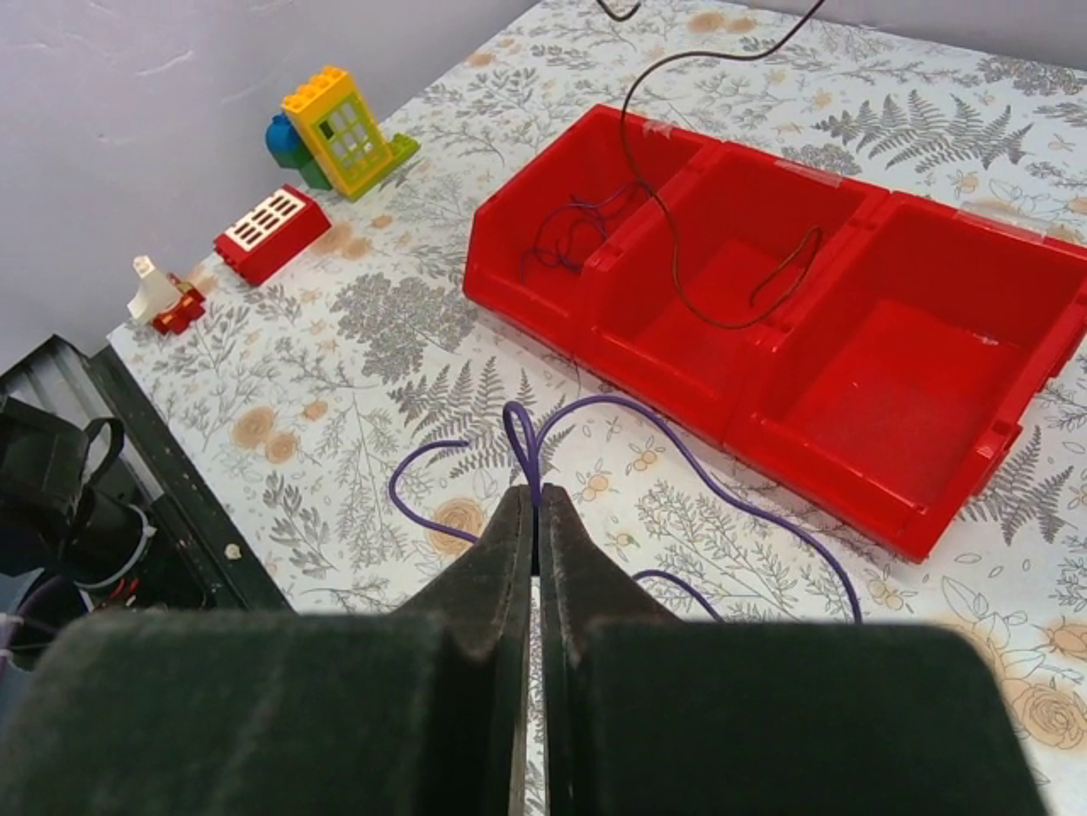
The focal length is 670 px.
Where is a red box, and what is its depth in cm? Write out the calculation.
Location: (289, 220)
Opposite edges: (231, 266), (311, 201)
Apparent size = √((311 − 231)² + (266 − 201)²) = 103 px
Actual size ≈ 9.9 cm
Distance = focal length × actual size ÷ apparent size = 670 × 9.9 ÷ 103 = 64.4 cm
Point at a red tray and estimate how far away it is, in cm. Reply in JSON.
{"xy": [877, 395], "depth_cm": 41.2}
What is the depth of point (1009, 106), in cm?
51.8
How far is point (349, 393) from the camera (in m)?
0.54
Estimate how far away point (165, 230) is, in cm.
71.2
